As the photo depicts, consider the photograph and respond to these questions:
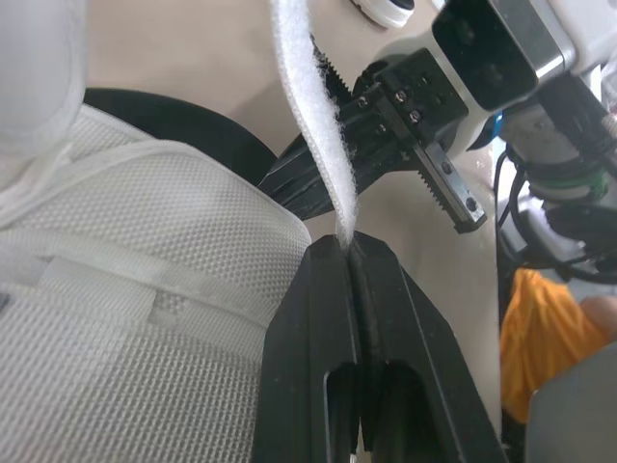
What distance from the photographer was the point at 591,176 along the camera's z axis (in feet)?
0.78

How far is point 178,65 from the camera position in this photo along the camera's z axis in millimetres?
186

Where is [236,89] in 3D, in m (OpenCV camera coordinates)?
(-0.039, -0.076, 0.204)

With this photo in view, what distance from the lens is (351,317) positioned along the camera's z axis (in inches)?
2.48

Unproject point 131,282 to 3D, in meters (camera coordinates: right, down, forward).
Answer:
(-0.037, 0.011, 0.080)

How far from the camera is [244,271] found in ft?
0.32

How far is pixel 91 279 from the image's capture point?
76 mm

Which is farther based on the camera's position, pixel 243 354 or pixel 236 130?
pixel 236 130

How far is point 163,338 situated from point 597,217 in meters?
0.32

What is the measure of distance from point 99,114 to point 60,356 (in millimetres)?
63

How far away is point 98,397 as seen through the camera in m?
0.07

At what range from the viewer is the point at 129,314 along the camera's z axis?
75mm

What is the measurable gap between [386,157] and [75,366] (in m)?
0.13

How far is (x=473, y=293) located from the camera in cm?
25.1

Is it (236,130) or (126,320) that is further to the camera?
(236,130)

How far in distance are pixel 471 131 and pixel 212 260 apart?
0.425 feet

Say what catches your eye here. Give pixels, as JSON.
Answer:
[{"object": "white strap", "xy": [314, 115]}]

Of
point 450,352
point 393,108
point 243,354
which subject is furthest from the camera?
point 393,108
